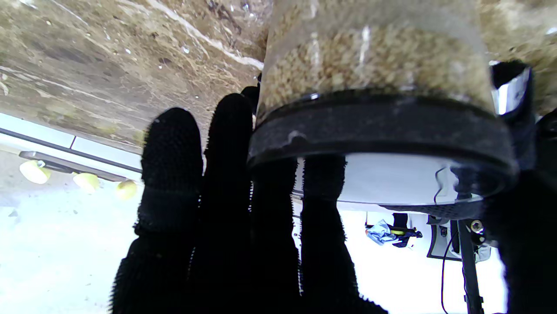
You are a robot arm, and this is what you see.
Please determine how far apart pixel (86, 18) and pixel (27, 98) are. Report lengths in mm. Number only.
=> 223
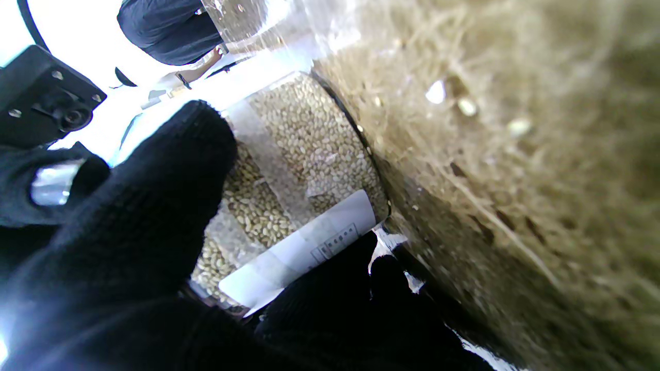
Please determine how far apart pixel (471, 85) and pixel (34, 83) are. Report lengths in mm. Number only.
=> 200
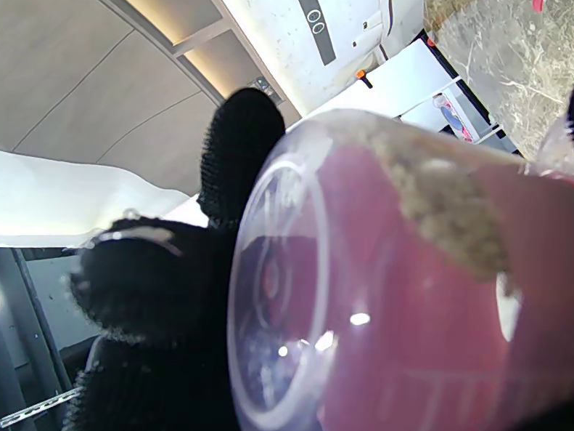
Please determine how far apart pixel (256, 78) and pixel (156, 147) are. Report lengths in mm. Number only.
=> 295
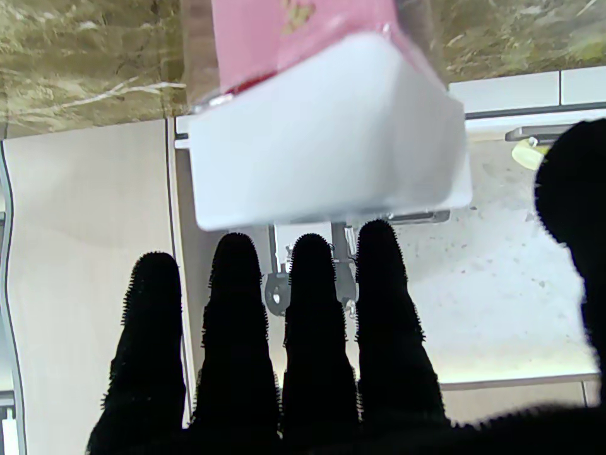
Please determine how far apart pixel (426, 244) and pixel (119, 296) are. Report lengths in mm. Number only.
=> 410
